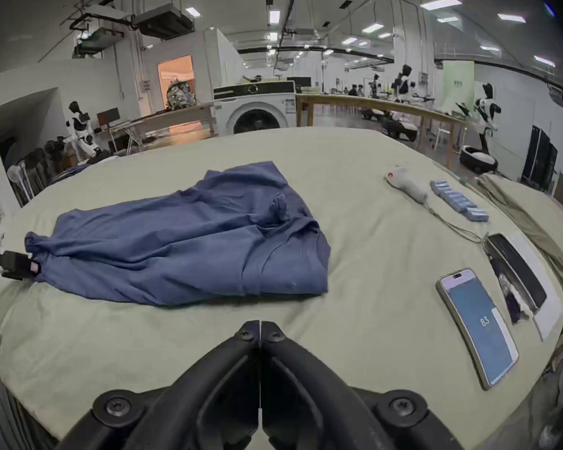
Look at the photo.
How far is the surface at (371, 362) to the surface at (171, 64)? Use cm. Round it. Digits only. 748
what is distance of the surface at (418, 148) to the camera
Use cm. Round it. Digits only. 218
The surface at (155, 384) — depth? Use cm. Round it. Digits only. 13
200 cm — is the surface at (171, 64) closer than that to the camera? Yes or no? No
How far does the surface at (112, 95) lie from the point of view of this shot? Use cm. Round it. Digits only. 370
Has the surface at (268, 158) got more than 30 cm of space between it and the camera? Yes or no? Yes
Along the viewing direction, how far away is the surface at (371, 362)? Use cm. Round it. Digits only. 15
In this photo, does the surface at (294, 198) lie less than 70 cm from the point the shot was taken from? Yes or no? Yes
